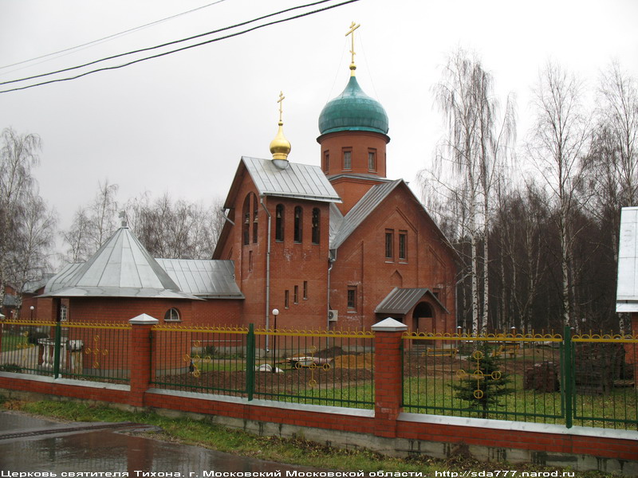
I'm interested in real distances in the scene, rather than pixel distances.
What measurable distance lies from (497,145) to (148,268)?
11.1 meters

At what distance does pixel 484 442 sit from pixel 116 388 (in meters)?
5.82

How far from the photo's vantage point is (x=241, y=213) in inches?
907

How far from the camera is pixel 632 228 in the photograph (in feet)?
39.8

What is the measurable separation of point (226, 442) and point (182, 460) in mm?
939

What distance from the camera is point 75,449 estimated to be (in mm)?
6984

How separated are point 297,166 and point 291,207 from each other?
219 centimetres

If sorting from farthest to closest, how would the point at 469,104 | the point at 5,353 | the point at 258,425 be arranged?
the point at 469,104
the point at 5,353
the point at 258,425

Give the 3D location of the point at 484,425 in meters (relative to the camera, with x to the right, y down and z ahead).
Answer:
(1.75, 1.96, 6.35)

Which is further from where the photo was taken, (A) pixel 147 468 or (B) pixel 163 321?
(B) pixel 163 321

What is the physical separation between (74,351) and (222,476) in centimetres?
729

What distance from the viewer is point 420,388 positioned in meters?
12.0

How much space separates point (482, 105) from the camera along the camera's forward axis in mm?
18812

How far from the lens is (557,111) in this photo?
18219mm

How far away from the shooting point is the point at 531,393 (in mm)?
11273

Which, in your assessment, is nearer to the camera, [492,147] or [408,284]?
[492,147]

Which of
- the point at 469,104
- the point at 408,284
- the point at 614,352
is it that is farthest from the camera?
the point at 408,284

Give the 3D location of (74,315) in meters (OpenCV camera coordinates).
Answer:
(-5.72, 1.80, 14.08)

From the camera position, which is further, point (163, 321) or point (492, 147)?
point (492, 147)

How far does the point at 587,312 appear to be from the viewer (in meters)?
19.0

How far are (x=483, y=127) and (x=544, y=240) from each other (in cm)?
911

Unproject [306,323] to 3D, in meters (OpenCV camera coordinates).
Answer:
(-0.44, 3.04, 21.58)

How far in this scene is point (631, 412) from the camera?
8.83 meters
